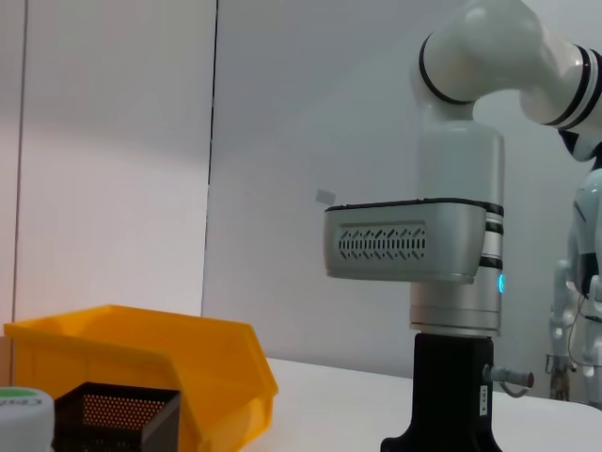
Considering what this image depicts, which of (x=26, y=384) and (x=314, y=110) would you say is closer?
(x=26, y=384)

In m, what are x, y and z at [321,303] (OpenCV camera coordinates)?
(0.042, 0.119, 0.902)

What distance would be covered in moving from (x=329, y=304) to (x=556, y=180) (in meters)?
2.04

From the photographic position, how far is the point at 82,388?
0.40 meters

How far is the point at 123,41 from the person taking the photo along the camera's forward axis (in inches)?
28.08

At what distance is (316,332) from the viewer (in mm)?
904

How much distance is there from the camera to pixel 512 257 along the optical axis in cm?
262.2

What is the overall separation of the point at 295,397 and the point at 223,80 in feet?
1.70

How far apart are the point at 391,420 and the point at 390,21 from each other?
1.885 ft

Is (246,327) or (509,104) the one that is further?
(509,104)

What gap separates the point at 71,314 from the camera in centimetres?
59.1

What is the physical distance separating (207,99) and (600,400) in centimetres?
146.5

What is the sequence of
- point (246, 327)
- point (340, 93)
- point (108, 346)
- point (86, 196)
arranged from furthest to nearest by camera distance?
point (340, 93) > point (86, 196) > point (246, 327) > point (108, 346)

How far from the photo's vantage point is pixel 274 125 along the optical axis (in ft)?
3.02

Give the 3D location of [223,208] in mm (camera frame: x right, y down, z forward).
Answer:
(-117, -33, 941)

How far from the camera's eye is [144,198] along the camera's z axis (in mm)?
772

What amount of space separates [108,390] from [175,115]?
51.6 centimetres

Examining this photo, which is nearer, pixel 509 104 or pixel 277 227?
pixel 277 227

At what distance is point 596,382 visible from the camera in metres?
1.70

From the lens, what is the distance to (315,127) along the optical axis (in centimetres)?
90.4

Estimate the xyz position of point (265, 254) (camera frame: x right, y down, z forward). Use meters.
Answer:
(-0.047, 0.043, 0.924)

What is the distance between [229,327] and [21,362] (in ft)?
0.62

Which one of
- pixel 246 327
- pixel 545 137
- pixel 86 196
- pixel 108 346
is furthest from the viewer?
pixel 545 137
